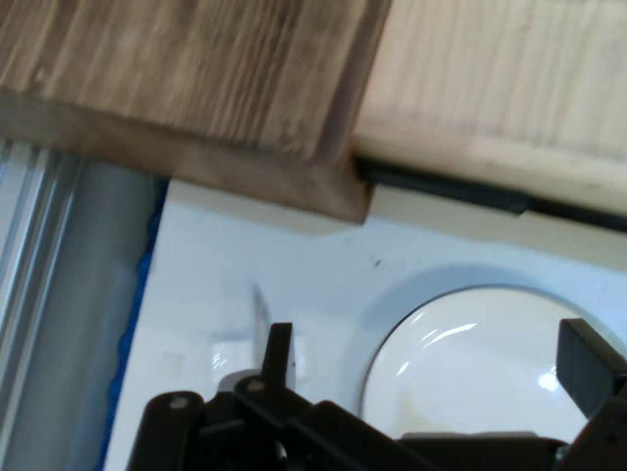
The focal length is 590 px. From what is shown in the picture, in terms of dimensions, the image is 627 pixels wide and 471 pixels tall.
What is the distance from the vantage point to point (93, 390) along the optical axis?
0.714 m

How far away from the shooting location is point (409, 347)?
42.6 cm

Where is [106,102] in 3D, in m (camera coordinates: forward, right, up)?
(0.378, -0.132, 0.084)

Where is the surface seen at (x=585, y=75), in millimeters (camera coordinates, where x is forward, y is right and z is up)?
(432, 196, 115)

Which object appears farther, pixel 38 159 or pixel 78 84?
pixel 38 159

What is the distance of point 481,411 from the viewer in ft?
1.344

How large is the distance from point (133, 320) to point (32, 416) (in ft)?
0.527

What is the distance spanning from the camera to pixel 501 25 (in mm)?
454

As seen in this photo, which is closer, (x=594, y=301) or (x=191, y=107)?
(x=191, y=107)

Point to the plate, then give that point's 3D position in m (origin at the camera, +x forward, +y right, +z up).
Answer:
(471, 364), at (0.418, 0.110, -0.091)

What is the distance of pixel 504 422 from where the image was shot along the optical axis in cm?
40.5

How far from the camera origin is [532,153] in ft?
1.107

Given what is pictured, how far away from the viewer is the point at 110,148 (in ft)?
1.516

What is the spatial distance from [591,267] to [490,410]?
12.4 centimetres

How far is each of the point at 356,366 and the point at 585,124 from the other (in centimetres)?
23.9

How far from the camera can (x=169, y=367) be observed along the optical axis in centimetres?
46.9

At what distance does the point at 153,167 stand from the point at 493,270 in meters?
0.278

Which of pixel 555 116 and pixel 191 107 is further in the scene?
pixel 555 116
